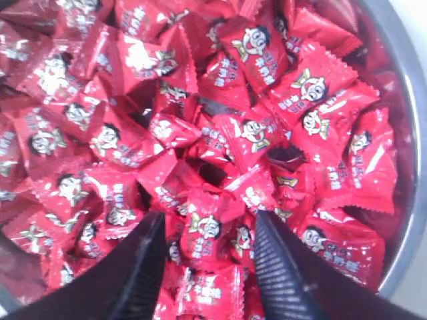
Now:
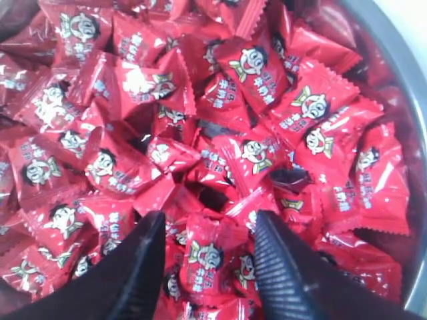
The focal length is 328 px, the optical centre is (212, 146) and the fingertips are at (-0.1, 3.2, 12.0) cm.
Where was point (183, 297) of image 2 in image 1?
[183, 262]
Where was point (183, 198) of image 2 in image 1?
[185, 173]
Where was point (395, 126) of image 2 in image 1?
[389, 111]
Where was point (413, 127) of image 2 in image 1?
[406, 114]
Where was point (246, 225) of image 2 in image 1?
[243, 199]
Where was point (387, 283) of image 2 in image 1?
[371, 256]
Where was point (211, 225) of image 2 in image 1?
[210, 199]
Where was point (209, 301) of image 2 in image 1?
[207, 267]
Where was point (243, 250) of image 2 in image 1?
[240, 222]
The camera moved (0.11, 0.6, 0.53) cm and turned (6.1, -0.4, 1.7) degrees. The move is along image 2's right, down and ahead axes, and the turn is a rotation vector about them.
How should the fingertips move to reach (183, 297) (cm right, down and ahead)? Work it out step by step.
Match in image 1: (183, 262)
Lens distortion: small
Without the rotation = (183, 262) rotated by (-6.1, 0.4, -1.7) degrees = (188, 304)
Disparity in y = 304 - 297 = 7 px, too small to triangulate
Estimated depth ≈ 14.2 cm
Right of the camera = (x - centre x) × depth / focal length = (183 - 212) × 14.2 / 328 = -1.3 cm
Down from the camera = (y - centre y) × depth / focal length = (297 - 146) × 14.2 / 328 = 6.5 cm
Offset = (right, down, depth) - fingertips = (-1.3, 6.5, 14.2) - (-0.1, 3.2, 12.0) = (-1.2, 3.3, 2.2) cm
Between the fingers? no
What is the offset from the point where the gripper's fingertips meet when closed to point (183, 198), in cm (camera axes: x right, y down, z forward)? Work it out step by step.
Match in image 1: (185, 173)
Lens distortion: small, but there's too little parallax to triangulate reliably
Estimated depth ≈ 15.0 cm
Right of the camera = (x - centre x) × depth / focal length = (183 - 212) × 15.0 / 328 = -1.3 cm
Down from the camera = (y - centre y) × depth / focal length = (198 - 146) × 15.0 / 328 = 2.4 cm
Offset = (right, down, depth) - fingertips = (-1.3, 2.4, 15.0) - (-0.1, 3.2, 12.0) = (-1.2, -0.8, 3.0) cm
Between the fingers? no
